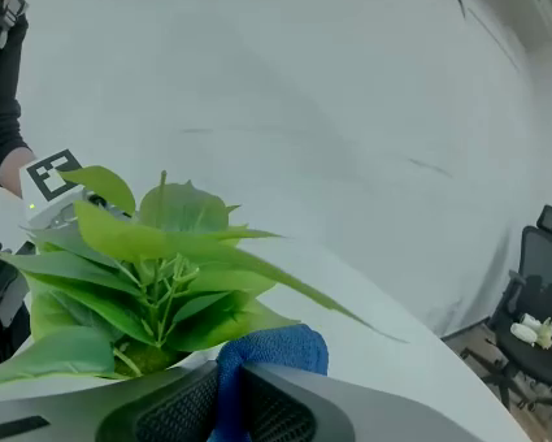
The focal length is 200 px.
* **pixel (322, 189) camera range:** 60 centimeters
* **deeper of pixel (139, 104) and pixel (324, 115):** Pixel (324, 115)
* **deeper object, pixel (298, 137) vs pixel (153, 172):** Pixel (298, 137)
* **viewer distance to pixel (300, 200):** 59 centimeters
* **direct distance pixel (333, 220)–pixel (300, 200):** 13 centimeters
